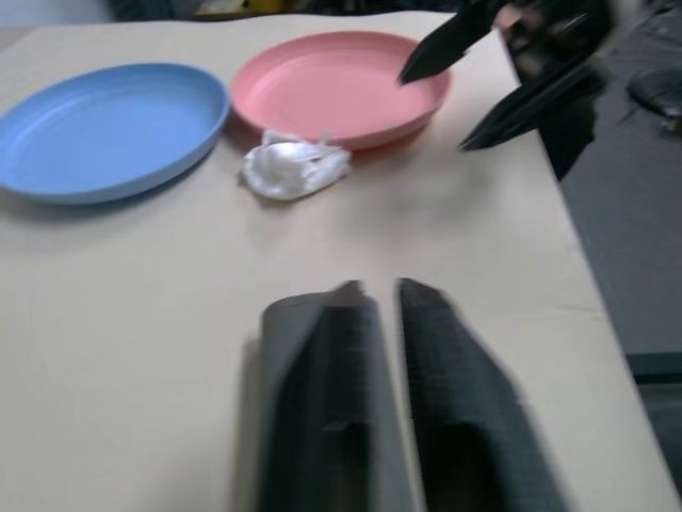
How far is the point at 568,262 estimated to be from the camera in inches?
9.54

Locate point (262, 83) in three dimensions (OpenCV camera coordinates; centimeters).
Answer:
(-7.2, -15.7, 38.2)

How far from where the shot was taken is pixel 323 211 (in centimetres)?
28.1

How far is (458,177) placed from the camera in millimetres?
295

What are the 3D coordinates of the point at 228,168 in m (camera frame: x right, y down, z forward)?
(-0.085, -0.067, 0.317)

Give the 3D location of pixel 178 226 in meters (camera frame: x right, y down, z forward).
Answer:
(-0.108, -0.020, 0.279)

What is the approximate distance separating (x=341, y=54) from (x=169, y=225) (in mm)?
252

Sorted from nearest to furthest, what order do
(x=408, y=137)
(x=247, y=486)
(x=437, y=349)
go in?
1. (x=437, y=349)
2. (x=247, y=486)
3. (x=408, y=137)

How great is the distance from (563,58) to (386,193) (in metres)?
0.127

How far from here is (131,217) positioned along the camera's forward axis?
28.8 cm

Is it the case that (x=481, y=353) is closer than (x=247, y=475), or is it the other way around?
(x=481, y=353)

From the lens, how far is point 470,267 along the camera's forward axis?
0.243 m

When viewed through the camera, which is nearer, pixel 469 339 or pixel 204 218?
pixel 469 339

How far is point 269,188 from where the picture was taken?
0.283 m

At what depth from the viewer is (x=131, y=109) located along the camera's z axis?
0.374m

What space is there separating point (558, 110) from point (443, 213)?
86 millimetres

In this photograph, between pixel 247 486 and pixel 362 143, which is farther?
pixel 362 143

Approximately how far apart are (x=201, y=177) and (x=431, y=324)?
27.5cm

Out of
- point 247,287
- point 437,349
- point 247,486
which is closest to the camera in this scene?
point 437,349

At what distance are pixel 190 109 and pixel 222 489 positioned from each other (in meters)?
0.305

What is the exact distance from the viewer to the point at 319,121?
346 millimetres

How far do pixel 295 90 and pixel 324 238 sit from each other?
0.183 meters

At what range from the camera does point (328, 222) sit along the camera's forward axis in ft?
0.900
